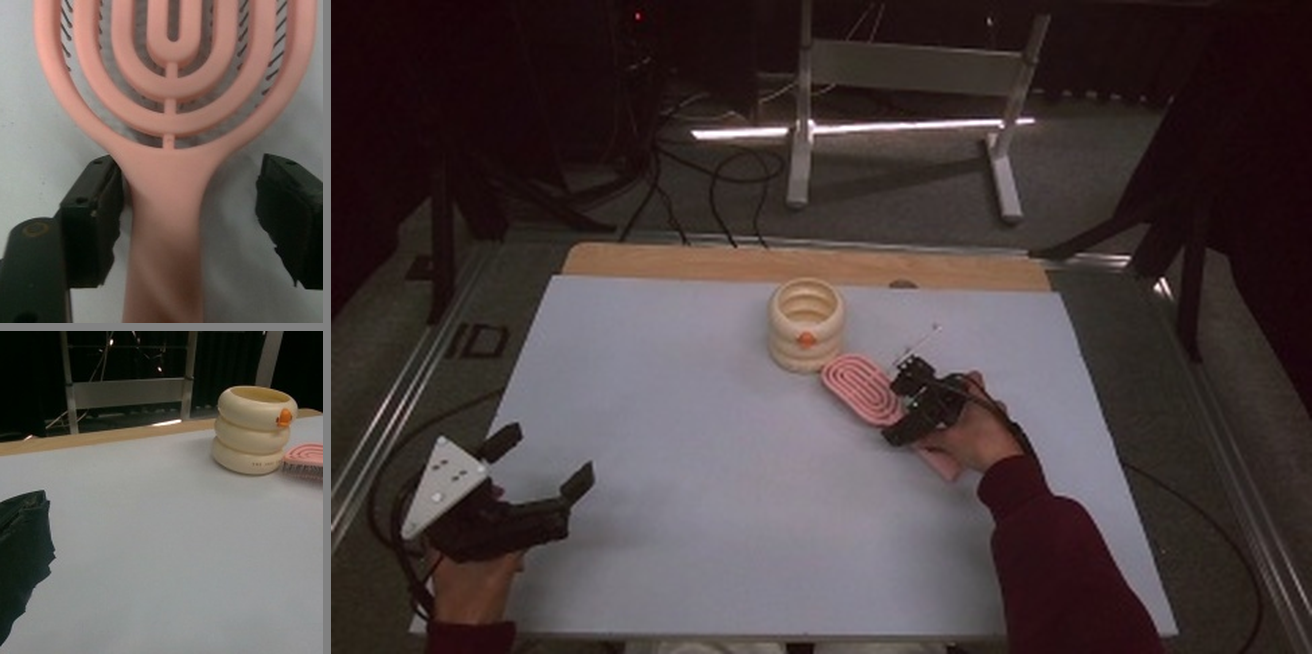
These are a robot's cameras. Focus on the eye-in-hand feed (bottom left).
Any idea how wide the cream ringed holder near x=256, y=425 is? (Unit: centimeters) Number only.
=> 9.7
Tell me how far into the scene the cream ringed holder near x=256, y=425 sits, measured from the camera. (Unit: centimeters) Number only.
=> 35.8
